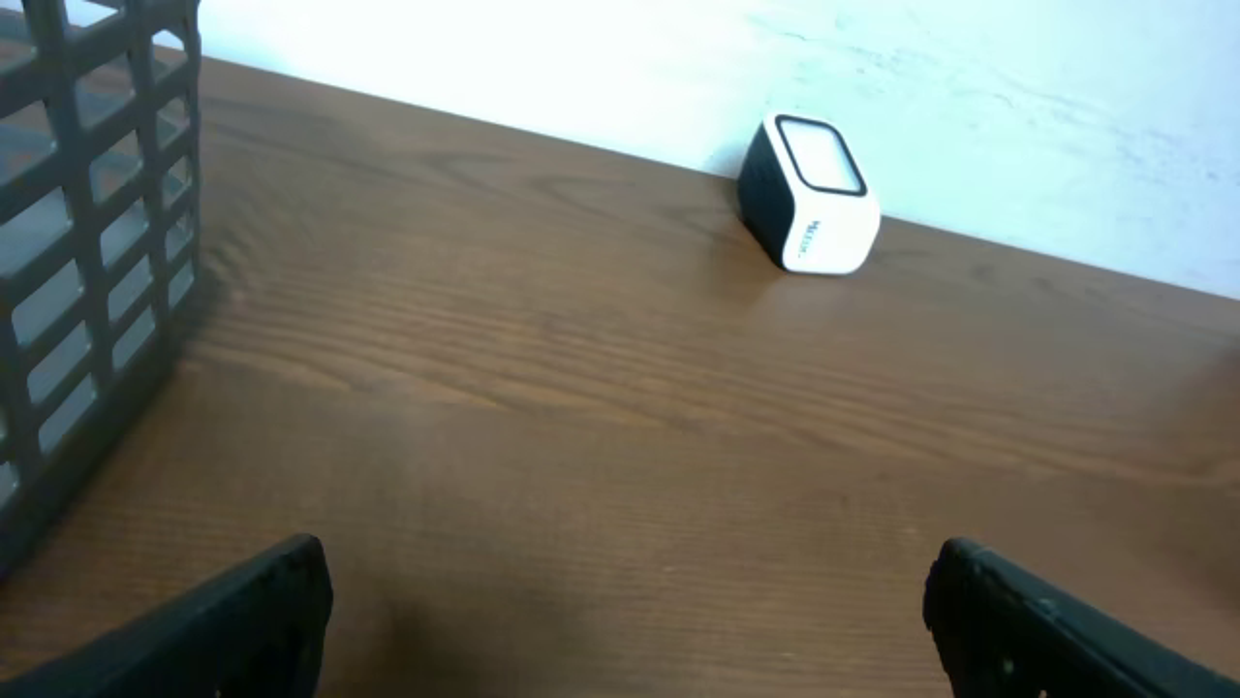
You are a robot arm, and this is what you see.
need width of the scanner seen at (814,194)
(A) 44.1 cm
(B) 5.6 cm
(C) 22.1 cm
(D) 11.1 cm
D
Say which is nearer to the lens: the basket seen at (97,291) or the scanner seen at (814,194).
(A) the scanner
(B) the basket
B
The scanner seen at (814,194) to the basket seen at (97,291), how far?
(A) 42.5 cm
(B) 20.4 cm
A
